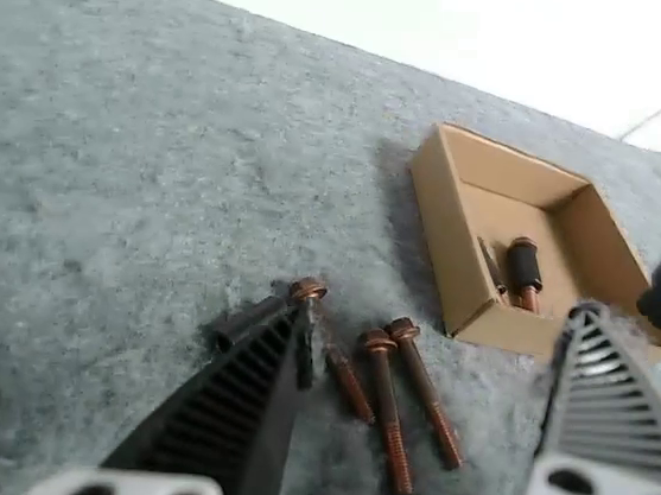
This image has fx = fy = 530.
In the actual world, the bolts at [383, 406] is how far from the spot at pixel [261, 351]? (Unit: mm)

About 138 millimetres, straight-line.

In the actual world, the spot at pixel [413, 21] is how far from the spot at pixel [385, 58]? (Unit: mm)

About 39 millimetres, straight-line.

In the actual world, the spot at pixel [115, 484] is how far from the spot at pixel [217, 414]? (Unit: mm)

About 24 millimetres, straight-line.

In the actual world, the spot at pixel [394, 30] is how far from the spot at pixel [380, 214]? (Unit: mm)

About 222 millimetres, straight-line.

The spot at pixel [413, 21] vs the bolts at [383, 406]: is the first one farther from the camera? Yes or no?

yes

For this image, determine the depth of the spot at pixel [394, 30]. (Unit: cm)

Roughly 47.5 centimetres.

